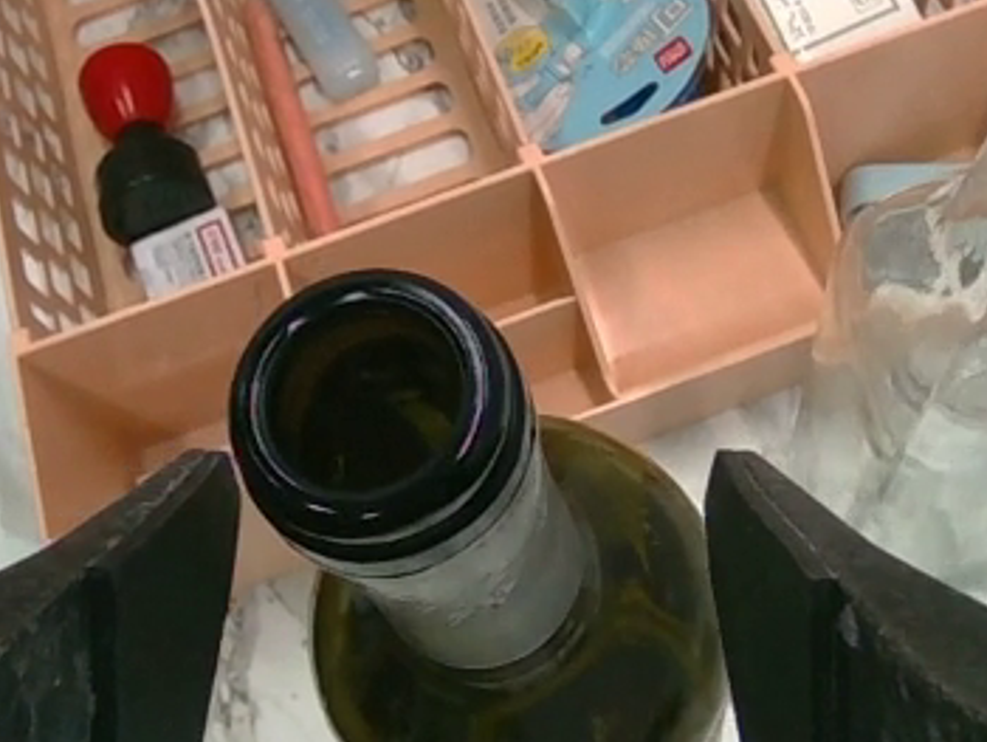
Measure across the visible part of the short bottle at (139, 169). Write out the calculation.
True size ≈ 3.5 cm
Opposite edges: (96, 188), (190, 149)
Size in pixels = √((190 - 96)² + (188 - 149)²) = 102 px
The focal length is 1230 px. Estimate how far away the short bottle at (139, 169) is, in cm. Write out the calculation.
Distance from the camera = focal length · true size / size in pixels = 1230 · 3.5 / 102 = 42.2 cm
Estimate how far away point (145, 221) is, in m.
0.434
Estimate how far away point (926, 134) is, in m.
0.411
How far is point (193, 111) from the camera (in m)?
0.484
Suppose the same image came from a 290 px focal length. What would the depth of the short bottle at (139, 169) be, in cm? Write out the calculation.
Distance from the camera = focal length · true size / size in pixels = 290 · 3.5 / 102 = 10.0 cm
